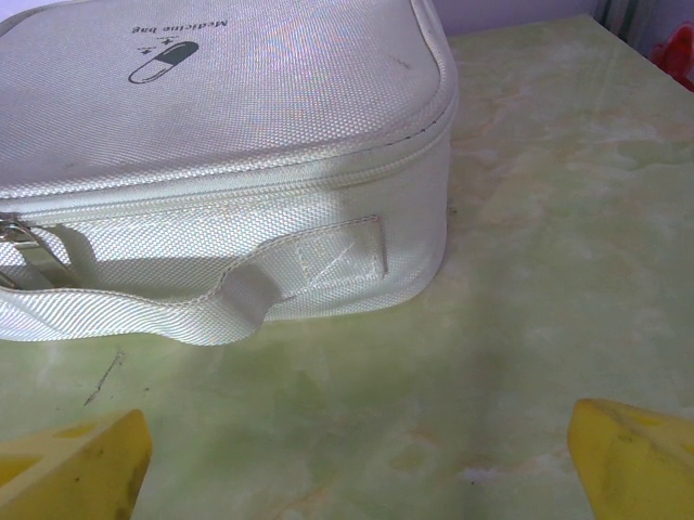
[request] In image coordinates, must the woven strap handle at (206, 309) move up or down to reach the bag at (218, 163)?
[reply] up
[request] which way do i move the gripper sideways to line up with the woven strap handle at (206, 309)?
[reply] left
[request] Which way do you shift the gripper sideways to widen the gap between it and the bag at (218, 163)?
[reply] right
